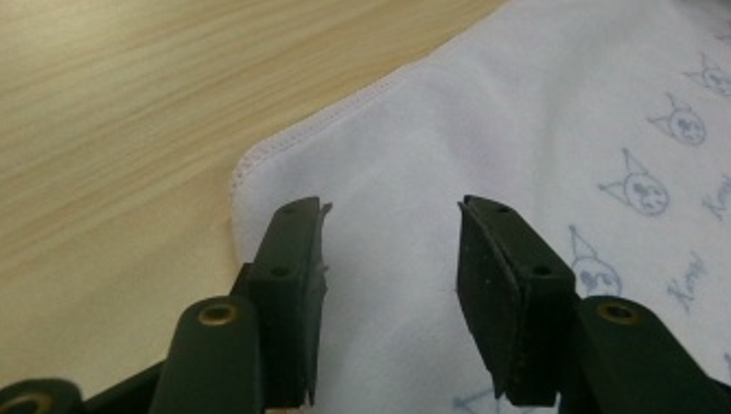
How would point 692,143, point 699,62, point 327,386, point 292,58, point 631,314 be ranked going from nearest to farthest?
point 631,314 → point 327,386 → point 292,58 → point 692,143 → point 699,62

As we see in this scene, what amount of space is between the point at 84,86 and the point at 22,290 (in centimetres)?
6.9

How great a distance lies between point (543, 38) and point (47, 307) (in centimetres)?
22.6

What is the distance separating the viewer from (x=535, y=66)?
215 millimetres

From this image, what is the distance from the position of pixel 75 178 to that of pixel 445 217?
11.3cm

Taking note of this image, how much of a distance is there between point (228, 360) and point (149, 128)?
10.8cm

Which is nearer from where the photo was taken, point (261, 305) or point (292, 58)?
point (261, 305)

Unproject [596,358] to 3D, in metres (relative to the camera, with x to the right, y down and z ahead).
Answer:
(0.029, 0.019, 0.062)

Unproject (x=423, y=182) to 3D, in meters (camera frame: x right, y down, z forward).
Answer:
(0.020, -0.008, 0.164)

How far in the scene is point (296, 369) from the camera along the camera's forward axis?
0.248 ft

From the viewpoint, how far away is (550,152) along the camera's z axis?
0.618ft

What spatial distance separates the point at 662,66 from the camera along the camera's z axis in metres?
0.244

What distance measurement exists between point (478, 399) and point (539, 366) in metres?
0.062

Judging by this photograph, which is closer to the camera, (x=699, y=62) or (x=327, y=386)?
(x=327, y=386)

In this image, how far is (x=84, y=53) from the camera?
6.07 inches

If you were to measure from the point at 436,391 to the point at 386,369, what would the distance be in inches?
0.58

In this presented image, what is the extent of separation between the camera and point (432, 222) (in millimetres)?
156

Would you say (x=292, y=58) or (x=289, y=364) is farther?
(x=292, y=58)

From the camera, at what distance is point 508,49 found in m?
0.216

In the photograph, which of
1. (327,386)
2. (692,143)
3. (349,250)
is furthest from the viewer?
(692,143)

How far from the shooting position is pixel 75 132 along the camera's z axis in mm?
139

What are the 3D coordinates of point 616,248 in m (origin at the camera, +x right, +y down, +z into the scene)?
(0.089, 0.015, 0.172)

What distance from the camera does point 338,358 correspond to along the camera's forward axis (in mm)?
126
